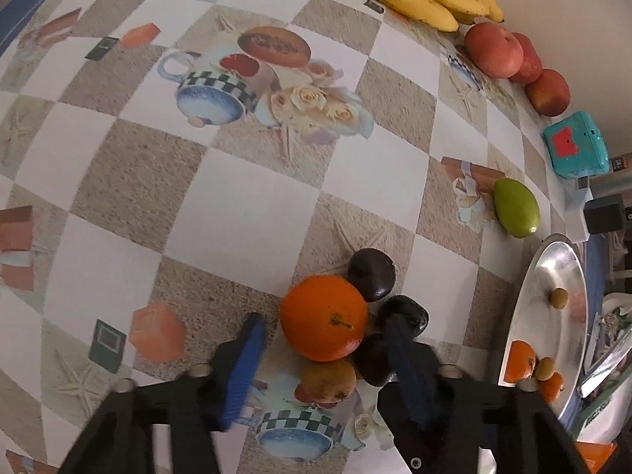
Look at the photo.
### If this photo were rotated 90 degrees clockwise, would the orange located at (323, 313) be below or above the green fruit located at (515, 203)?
above

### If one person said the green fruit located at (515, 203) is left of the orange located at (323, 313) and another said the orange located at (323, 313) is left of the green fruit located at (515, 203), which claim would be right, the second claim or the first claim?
the second claim

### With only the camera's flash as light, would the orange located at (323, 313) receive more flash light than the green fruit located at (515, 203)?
yes

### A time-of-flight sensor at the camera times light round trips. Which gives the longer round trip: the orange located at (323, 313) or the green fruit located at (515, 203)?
the green fruit

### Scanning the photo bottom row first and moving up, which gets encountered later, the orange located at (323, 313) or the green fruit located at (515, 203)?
the green fruit

